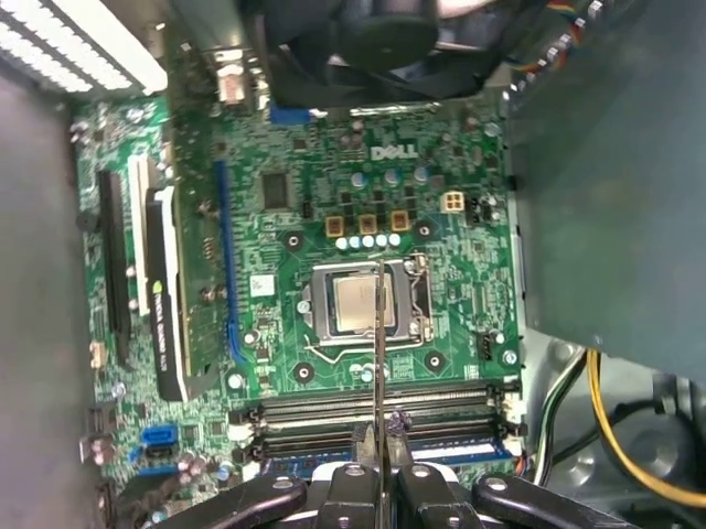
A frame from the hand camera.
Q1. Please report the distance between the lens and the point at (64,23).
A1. Maybe 17.5 centimeters.

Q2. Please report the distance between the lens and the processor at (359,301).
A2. Maybe 24.5 centimeters.

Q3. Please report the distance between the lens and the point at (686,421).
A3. Maybe 26.4 centimeters.

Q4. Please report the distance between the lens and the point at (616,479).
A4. Maybe 26.3 centimeters.

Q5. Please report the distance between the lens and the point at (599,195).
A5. Maybe 17.8 centimeters.

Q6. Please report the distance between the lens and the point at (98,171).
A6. Maybe 24.3 centimeters.

